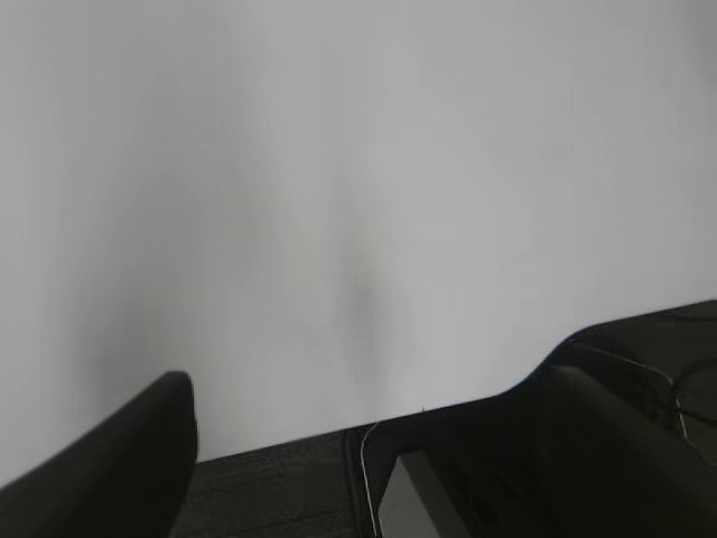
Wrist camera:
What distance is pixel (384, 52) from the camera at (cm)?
30.2 cm from the camera.

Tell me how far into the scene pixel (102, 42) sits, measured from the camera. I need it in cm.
Close to 30.7 cm.

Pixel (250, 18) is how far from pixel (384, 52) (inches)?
It's about 3.0 in.

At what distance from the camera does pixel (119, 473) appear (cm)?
Roughly 8.7 cm from the viewpoint.

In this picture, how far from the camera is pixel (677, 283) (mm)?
It's about 288 mm away.

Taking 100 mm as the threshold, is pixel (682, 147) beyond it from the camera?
Yes.

